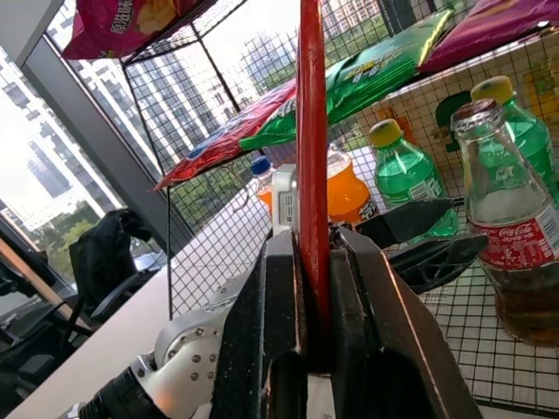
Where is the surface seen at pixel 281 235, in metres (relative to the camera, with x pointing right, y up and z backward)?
(0.001, -0.007, -0.088)

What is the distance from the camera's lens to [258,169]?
0.476m

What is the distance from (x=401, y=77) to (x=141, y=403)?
0.836ft

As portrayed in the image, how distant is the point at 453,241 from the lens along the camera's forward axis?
0.187m

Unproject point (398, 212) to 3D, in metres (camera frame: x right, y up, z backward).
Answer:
(0.083, -0.003, -0.235)

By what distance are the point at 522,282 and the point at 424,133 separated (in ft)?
0.991

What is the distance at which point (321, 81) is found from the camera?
0.082 meters

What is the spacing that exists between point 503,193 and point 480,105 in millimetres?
56

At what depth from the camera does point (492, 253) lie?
0.230 m

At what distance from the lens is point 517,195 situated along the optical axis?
0.208 m

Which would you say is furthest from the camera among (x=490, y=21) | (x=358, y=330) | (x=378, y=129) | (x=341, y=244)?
(x=378, y=129)

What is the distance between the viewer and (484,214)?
8.71 inches

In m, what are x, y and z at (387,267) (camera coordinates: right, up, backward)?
(0.023, -0.013, -0.073)

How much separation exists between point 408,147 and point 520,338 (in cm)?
18.4

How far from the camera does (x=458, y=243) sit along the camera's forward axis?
0.187 m

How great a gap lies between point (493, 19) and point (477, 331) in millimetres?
223

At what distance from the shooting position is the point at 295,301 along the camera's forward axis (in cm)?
6.5

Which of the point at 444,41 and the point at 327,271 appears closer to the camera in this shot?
the point at 327,271

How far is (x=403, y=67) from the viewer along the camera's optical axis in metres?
0.201

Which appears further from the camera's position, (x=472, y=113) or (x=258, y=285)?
(x=472, y=113)

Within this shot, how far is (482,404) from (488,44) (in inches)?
8.72

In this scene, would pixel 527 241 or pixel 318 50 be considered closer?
pixel 318 50

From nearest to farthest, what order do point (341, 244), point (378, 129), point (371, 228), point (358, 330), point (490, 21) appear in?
point (358, 330) → point (341, 244) → point (490, 21) → point (371, 228) → point (378, 129)
